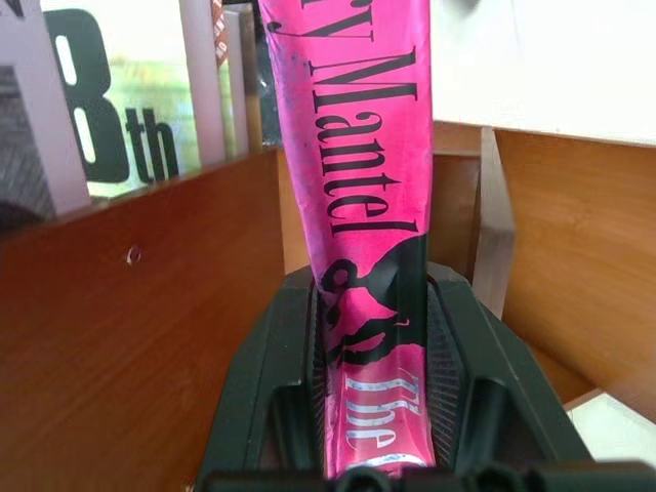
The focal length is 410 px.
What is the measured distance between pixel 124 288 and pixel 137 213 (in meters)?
0.028

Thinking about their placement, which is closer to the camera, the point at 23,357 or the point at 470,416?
the point at 470,416

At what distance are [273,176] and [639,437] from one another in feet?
0.930

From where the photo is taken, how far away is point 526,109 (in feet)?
0.960

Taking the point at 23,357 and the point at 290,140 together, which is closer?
the point at 290,140

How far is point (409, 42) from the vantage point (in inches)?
2.66

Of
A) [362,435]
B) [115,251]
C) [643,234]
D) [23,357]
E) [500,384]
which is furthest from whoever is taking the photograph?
[643,234]

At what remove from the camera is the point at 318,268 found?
0.079 meters

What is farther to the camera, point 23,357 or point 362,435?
point 23,357

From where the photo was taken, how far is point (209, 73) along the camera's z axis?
0.625 feet

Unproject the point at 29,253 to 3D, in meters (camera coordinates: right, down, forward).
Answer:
(-0.084, 0.002, 0.113)

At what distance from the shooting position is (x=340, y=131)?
72 mm

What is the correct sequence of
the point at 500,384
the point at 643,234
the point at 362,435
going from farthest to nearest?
1. the point at 643,234
2. the point at 362,435
3. the point at 500,384

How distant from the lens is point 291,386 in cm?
6.1

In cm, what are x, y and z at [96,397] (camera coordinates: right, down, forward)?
(-8.1, 5.2, 14.1)

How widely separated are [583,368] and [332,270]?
0.283 meters

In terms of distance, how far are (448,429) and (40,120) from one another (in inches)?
5.37

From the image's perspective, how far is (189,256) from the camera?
7.04 inches

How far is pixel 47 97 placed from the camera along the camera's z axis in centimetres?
12.1

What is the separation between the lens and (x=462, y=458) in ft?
0.212

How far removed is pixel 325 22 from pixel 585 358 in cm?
30.2

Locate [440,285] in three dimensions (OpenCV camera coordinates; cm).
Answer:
(2.2, 0.7, 7.9)

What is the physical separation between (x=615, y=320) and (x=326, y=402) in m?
0.251
